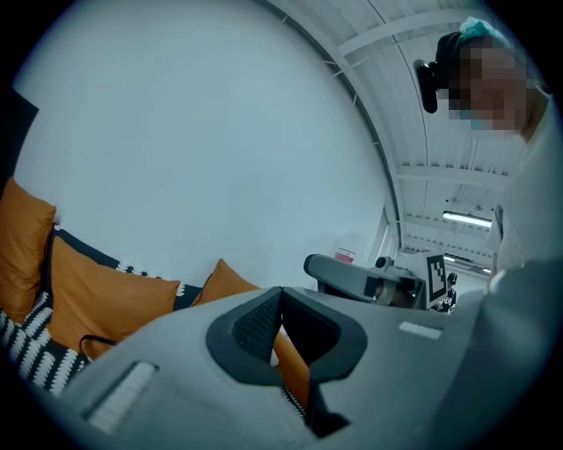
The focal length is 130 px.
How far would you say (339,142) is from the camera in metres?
0.984

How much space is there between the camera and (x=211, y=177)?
509 mm

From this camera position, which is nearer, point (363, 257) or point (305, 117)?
point (305, 117)

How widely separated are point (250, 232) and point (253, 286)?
0.907 feet

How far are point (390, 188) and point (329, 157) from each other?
2.112 metres

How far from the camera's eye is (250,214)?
0.645 meters

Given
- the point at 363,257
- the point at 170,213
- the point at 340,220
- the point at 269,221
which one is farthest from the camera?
the point at 340,220

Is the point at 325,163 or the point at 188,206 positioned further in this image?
the point at 325,163

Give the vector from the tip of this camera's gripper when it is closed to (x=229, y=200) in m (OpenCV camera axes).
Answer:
(-0.244, -0.157, 0.463)

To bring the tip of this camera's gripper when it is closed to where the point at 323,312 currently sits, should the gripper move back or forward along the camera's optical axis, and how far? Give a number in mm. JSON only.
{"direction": "back", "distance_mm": 43}

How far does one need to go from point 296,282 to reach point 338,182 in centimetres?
87.5

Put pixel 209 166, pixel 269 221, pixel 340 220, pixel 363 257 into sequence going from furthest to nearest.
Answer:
pixel 340 220 > pixel 363 257 > pixel 269 221 > pixel 209 166

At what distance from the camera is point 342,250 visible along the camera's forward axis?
961 millimetres

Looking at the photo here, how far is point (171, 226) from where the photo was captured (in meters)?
0.443

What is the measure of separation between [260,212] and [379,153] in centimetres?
210.4

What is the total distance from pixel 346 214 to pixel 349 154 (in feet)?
1.927

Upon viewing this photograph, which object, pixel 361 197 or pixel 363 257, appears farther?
pixel 361 197

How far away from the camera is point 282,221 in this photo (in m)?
0.766

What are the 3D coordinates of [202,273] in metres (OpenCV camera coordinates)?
(-0.367, 0.236, 0.546)

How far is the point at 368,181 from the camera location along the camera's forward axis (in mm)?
1426

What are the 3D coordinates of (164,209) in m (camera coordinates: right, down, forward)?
(-0.456, -0.055, 0.420)

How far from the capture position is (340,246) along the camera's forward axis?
0.989 meters

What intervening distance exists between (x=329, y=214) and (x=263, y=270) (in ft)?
2.176

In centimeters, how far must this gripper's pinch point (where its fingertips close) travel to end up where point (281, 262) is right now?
73.3

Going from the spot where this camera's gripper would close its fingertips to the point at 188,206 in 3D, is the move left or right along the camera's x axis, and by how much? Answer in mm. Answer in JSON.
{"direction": "left", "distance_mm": 385}

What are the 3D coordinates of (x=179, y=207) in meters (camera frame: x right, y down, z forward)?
(-0.406, -0.063, 0.454)

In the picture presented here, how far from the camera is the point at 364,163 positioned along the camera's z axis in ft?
4.316
